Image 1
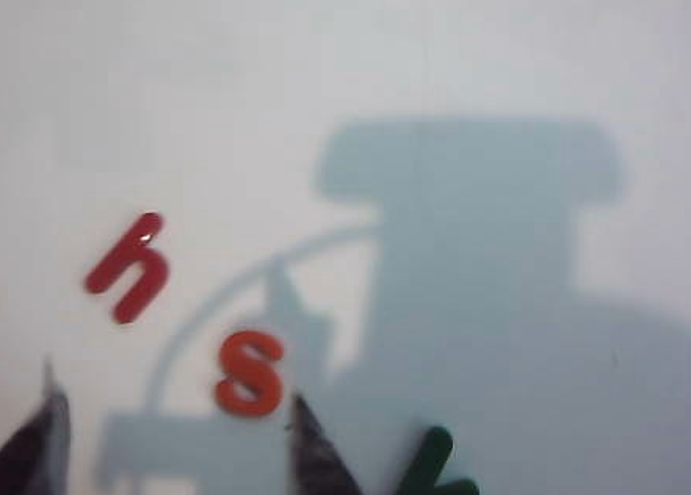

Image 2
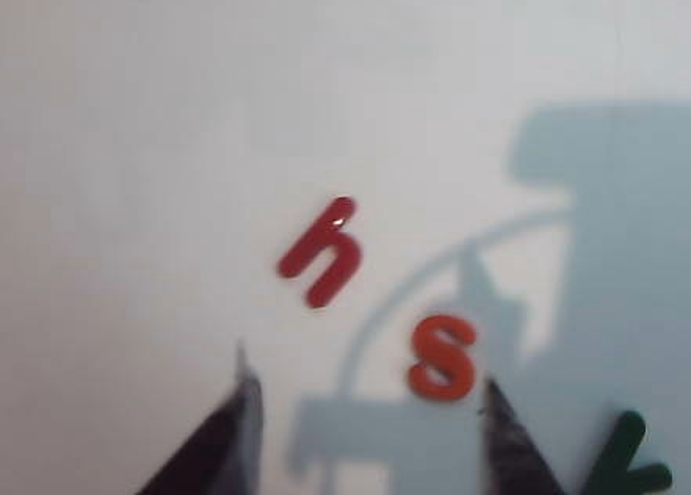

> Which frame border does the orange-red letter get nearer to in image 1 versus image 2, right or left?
left
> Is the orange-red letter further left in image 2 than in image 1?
no
